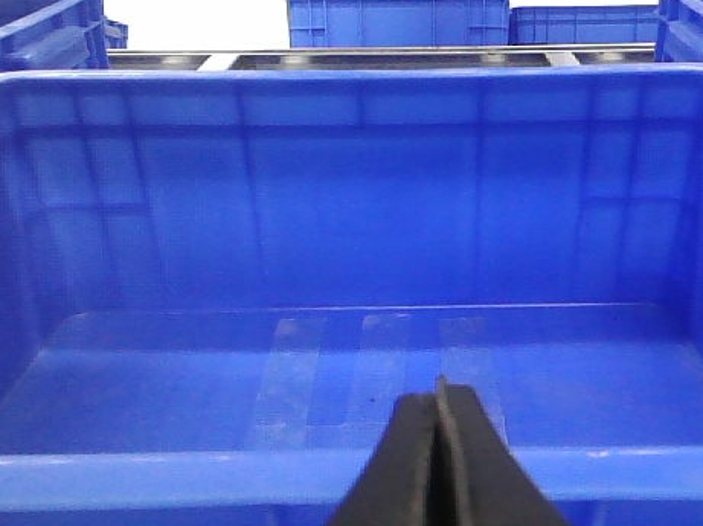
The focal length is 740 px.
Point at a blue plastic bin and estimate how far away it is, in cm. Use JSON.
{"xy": [391, 14], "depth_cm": 125.2}
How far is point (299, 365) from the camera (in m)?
0.442
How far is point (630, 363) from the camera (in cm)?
43.0
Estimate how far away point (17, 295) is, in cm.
42.7
